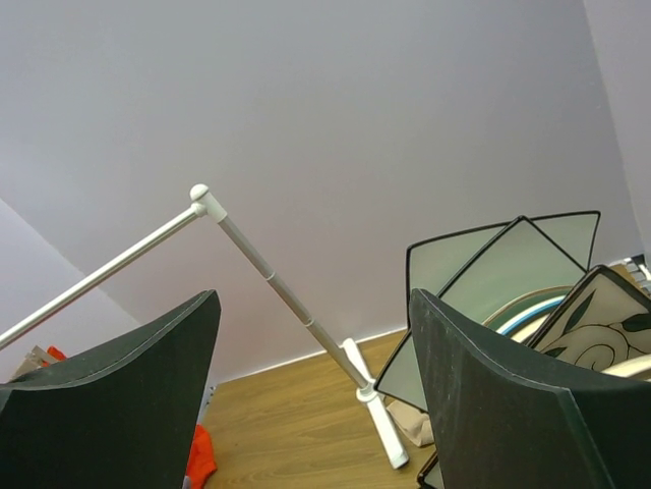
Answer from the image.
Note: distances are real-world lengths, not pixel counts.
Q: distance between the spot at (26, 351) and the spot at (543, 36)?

Around 45.3 inches.

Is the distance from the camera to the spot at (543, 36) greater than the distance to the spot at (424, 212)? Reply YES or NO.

NO.

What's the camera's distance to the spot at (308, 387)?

Around 39.5 inches.

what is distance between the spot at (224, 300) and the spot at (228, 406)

Around 12.6 inches.

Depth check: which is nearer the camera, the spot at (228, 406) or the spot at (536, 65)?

The spot at (536, 65).

